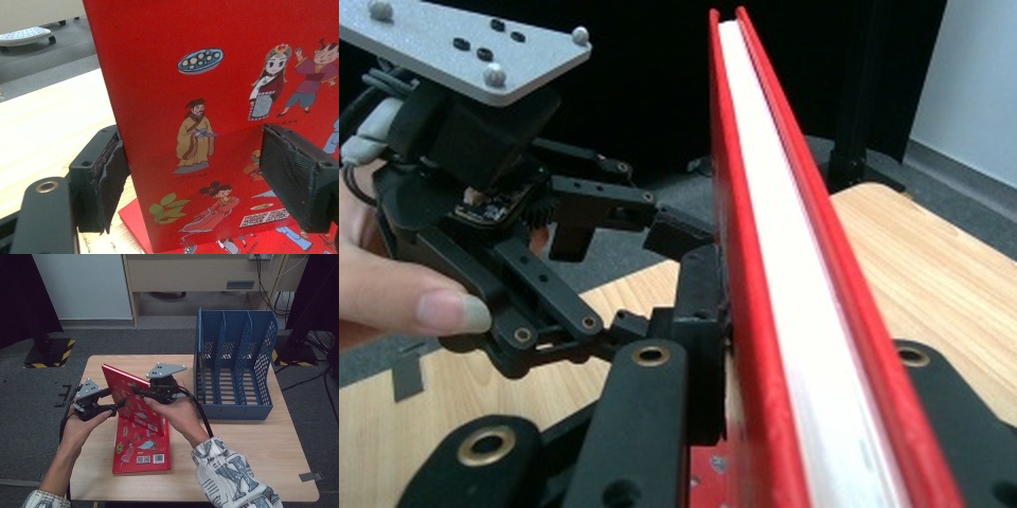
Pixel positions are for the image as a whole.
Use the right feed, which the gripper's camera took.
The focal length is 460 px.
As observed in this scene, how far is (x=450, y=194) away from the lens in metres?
0.168

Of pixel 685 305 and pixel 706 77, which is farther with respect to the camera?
pixel 706 77

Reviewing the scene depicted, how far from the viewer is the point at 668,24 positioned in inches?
49.91

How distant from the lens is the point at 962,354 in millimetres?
345

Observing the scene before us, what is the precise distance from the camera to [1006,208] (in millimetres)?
1412

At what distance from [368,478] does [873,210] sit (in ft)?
1.658

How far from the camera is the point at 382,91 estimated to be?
0.156 m

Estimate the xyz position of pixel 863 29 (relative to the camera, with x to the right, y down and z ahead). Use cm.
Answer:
(53.4, -65.0, 127.7)

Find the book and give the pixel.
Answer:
(776, 318)

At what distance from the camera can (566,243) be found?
226 millimetres

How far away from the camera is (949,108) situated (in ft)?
4.871

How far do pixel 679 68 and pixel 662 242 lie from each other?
4.172 feet

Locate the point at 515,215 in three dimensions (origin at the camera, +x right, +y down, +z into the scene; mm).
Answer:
(-61, -15, 181)

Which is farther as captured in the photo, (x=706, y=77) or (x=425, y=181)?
(x=706, y=77)

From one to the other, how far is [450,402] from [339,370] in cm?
116.4

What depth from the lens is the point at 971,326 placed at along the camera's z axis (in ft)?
1.194

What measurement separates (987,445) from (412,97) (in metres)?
0.163

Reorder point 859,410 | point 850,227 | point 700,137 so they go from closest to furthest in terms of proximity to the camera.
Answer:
point 859,410
point 850,227
point 700,137
